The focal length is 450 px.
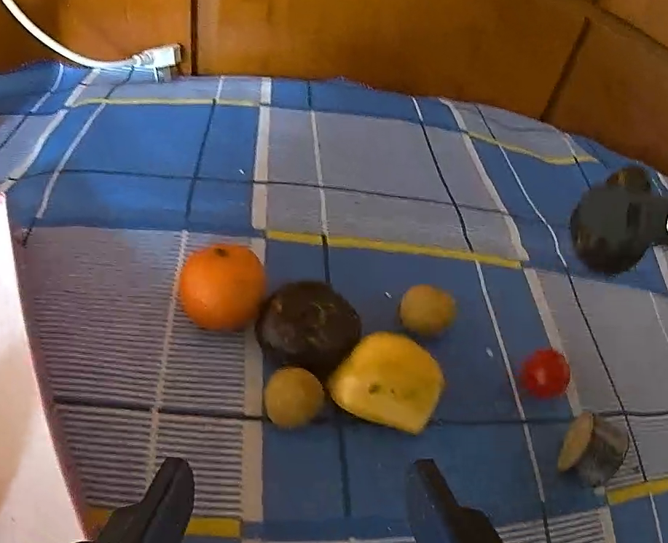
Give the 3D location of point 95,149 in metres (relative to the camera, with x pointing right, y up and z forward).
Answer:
(-0.165, 0.093, 0.278)

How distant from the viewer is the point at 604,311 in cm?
27.4

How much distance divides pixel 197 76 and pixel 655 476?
478 mm

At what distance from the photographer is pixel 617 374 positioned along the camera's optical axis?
0.238 m

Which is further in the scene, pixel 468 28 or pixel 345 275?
pixel 468 28

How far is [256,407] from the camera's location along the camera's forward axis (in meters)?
0.180

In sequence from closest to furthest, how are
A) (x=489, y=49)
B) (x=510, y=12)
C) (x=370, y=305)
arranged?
(x=370, y=305) < (x=510, y=12) < (x=489, y=49)

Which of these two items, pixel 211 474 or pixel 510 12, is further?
pixel 510 12

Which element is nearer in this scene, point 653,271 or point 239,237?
point 239,237

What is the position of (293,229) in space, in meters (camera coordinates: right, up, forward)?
(-0.023, 0.024, 0.258)

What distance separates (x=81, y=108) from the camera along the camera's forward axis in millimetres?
319

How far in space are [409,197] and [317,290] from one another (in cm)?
13.1

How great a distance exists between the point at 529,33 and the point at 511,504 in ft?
1.462

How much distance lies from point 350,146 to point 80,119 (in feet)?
0.706

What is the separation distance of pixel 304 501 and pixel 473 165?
0.293 m

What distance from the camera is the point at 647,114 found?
1.518 feet

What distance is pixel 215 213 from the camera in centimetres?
25.5

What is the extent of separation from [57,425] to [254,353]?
0.305 ft

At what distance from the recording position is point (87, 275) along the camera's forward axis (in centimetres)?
20.7

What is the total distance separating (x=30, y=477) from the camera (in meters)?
0.131

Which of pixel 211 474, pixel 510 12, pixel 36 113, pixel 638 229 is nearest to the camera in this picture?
pixel 638 229

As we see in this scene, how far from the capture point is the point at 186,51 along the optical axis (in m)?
0.388

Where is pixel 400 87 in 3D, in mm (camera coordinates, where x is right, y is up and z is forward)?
(72, 198, 446)
